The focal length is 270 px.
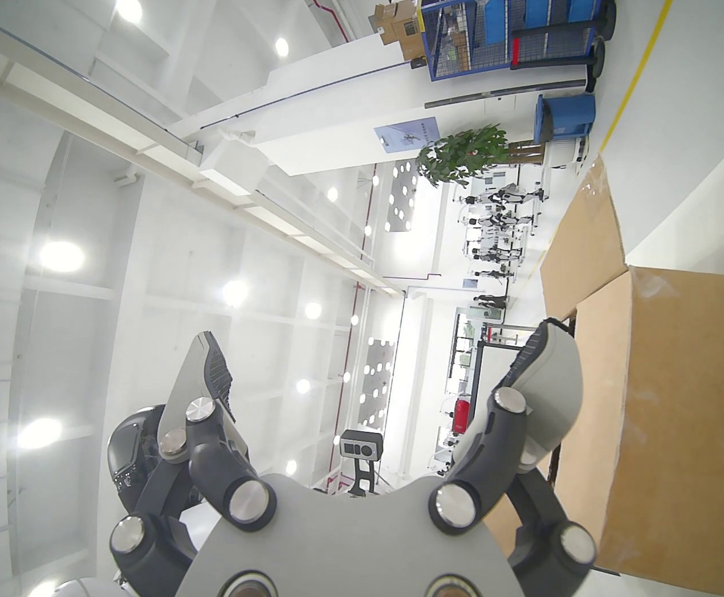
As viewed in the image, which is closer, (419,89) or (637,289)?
(637,289)

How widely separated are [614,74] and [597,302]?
3422mm

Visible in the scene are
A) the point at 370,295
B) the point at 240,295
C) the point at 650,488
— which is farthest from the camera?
the point at 370,295

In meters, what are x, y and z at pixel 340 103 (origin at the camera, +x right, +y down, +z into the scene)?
(-0.336, -2.766, 3.959)

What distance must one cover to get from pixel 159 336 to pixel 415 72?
5.552 meters

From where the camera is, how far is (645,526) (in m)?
0.183

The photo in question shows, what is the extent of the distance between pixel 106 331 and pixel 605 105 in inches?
268.57

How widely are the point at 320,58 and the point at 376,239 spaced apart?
5132mm

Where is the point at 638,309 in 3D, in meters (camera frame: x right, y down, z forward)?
(0.218, 0.010, 0.215)

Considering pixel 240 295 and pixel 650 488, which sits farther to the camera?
pixel 240 295

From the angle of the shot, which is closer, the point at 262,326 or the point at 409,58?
the point at 409,58

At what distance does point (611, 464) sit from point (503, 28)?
400.6 cm

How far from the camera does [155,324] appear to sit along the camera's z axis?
449.6cm

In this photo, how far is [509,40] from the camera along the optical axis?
277.7 centimetres

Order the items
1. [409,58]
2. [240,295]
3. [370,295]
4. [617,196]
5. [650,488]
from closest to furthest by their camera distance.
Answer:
[650,488] < [617,196] < [409,58] < [240,295] < [370,295]

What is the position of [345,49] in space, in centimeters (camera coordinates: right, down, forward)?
(-25.6, -374.7, 409.8)

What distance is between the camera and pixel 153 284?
450.6 cm

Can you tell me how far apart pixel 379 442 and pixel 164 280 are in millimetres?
5512

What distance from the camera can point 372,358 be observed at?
8.465 m

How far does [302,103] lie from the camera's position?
168.87 inches

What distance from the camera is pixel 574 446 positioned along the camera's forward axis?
296 millimetres

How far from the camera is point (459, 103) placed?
128.00 inches

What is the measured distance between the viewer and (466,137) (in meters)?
3.413
